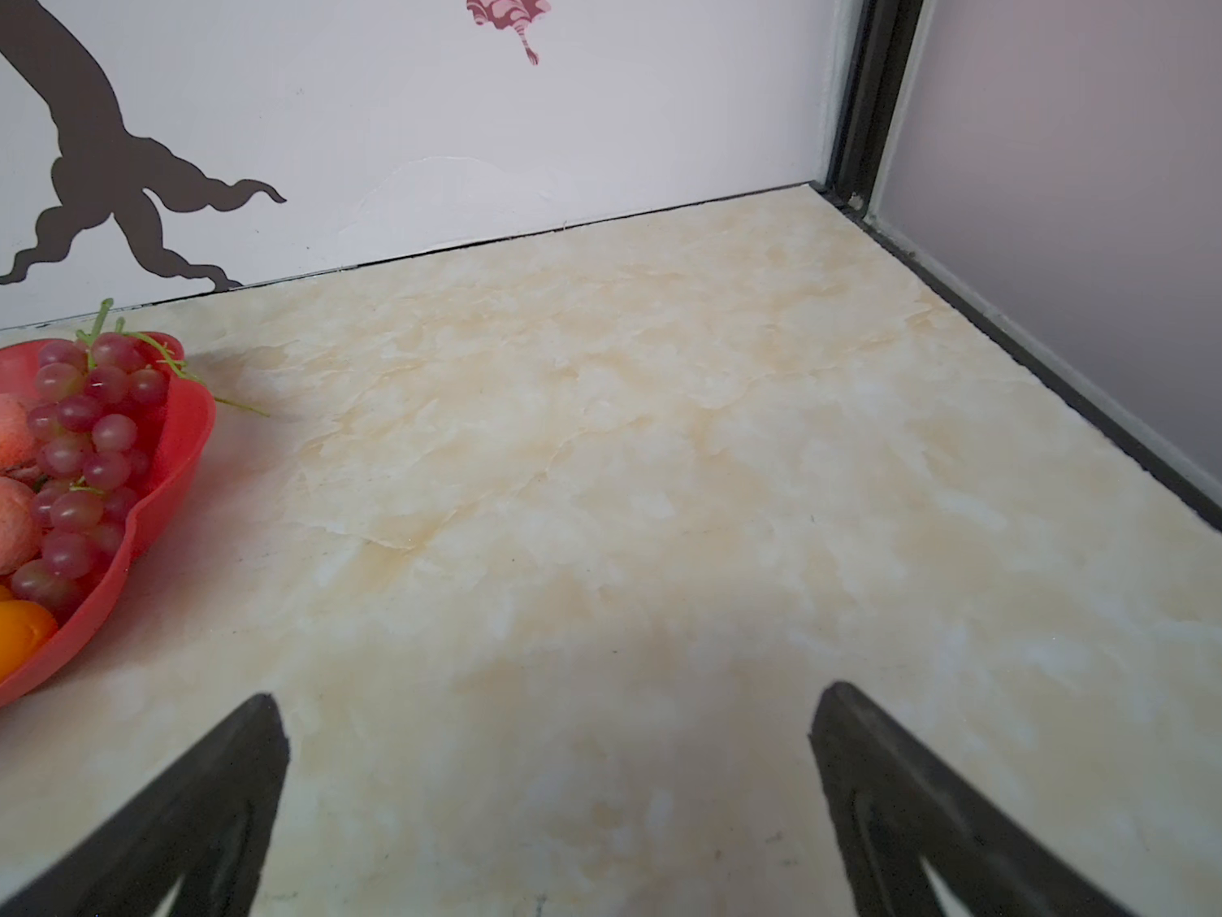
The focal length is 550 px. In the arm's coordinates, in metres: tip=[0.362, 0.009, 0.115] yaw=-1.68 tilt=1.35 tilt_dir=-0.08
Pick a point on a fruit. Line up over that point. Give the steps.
Fruit: at (5, 630)
Where the gripper would land: (595, 880)
Offset right in the picture: about -0.216 m
Offset up in the picture: about 0.070 m
Picture right, in the arm's axes = (cos(yaw), sin(yaw)) = (cos(-1.68), sin(-1.68)) = (-0.109, -0.994)
Picture up, in the arm's axes = (-sin(yaw), cos(yaw)) = (0.994, -0.109)
Move = offset right * picture right + offset up * picture up = -0.216 * (-0.109, -0.994) + 0.070 * (0.994, -0.109) = (0.093, 0.207) m
Target = tip + move = (0.362, 0.009) + (0.093, 0.207) = (0.455, 0.216) m
Length of the move = sqrt(0.093^2 + 0.207^2) = 0.227 m
Lined up to begin with (within 0.02 m)? 0.227 >= 0.02, so no
